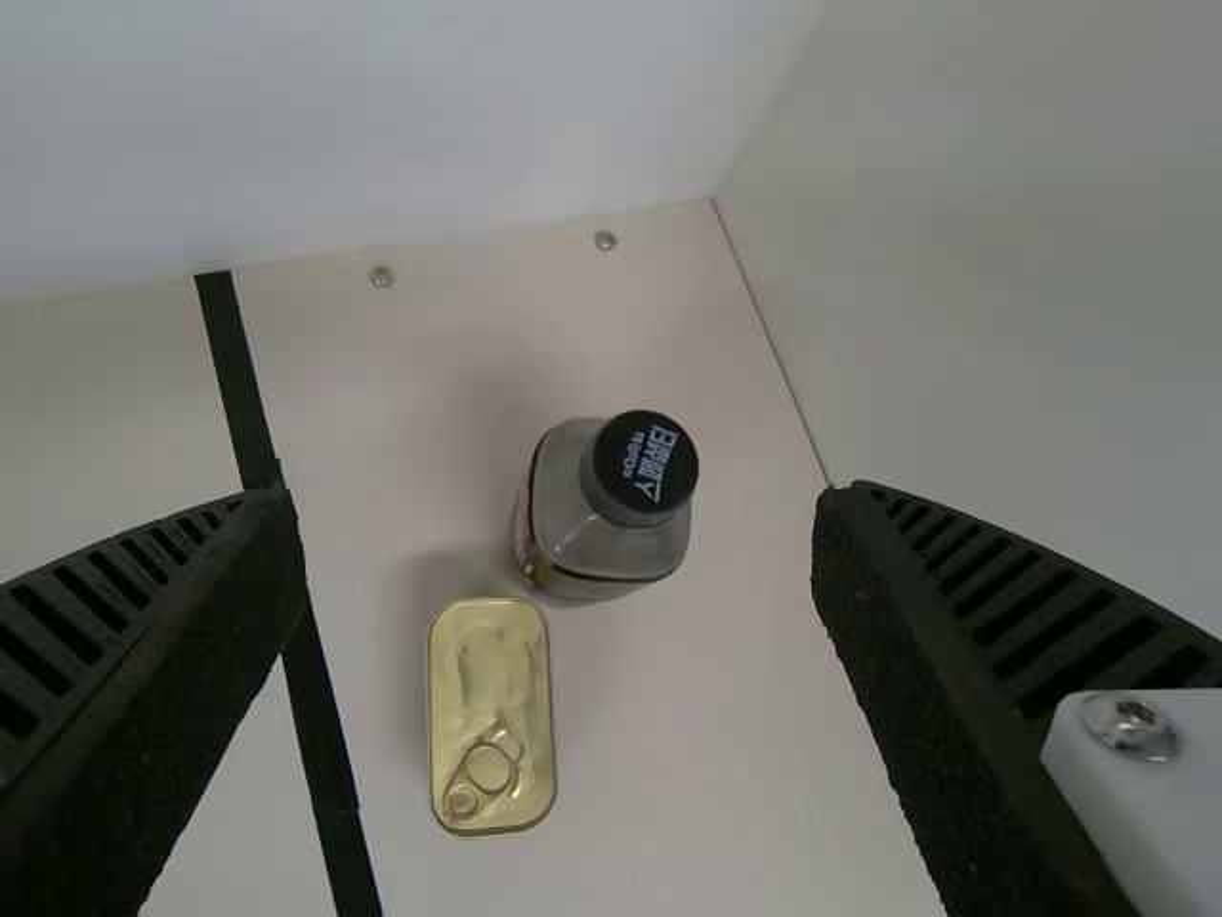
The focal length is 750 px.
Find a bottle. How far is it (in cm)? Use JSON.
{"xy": [604, 497], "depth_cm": 25.5}
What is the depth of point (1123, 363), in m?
0.279
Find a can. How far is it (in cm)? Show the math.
Pixel: (489, 667)
Edges: (485, 598), (495, 831)
Size in pixels = √((495 − 485)² + (831 − 598)²) = 233 px
Real size ≈ 9.9 cm
Distance = focal length × real size / size in pixels = 750 × 9.9 / 233 = 31.9 cm
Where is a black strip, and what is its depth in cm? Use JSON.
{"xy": [316, 715], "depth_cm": 35.7}
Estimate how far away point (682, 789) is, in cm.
38.6
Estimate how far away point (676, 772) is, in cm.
38.9
